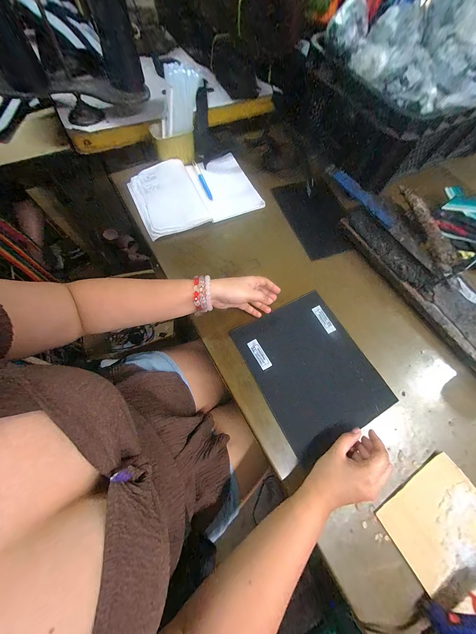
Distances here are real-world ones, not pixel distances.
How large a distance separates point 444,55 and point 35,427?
2.915ft

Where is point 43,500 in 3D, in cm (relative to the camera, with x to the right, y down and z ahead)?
(-13.0, 12.3, 14.5)

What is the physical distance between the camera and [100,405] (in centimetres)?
20.3

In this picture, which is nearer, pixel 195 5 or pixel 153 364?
pixel 153 364

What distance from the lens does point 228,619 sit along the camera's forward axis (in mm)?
230

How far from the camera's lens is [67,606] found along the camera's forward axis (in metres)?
0.123

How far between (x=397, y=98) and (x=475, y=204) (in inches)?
14.42

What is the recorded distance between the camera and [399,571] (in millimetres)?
306

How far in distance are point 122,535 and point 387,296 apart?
55.0cm

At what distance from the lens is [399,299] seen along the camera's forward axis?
1.503ft

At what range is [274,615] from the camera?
244 millimetres

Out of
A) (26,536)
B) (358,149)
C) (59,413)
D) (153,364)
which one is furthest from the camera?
(358,149)

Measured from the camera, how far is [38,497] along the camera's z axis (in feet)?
0.471

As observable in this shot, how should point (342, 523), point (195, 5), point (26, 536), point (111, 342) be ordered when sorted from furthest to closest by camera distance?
1. point (111, 342)
2. point (195, 5)
3. point (342, 523)
4. point (26, 536)

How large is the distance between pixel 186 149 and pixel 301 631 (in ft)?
3.895

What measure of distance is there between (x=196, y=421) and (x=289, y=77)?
954 mm

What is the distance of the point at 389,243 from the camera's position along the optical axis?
1.569 feet

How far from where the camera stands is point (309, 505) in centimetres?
28.9

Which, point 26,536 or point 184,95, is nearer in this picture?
point 26,536

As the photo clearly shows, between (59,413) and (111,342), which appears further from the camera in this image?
(111,342)

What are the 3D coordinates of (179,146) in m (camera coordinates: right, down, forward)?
(-0.152, -0.443, 0.562)

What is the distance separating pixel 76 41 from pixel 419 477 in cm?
129.8

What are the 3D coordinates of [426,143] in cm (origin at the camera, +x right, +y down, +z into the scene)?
(42.6, -39.2, 49.0)
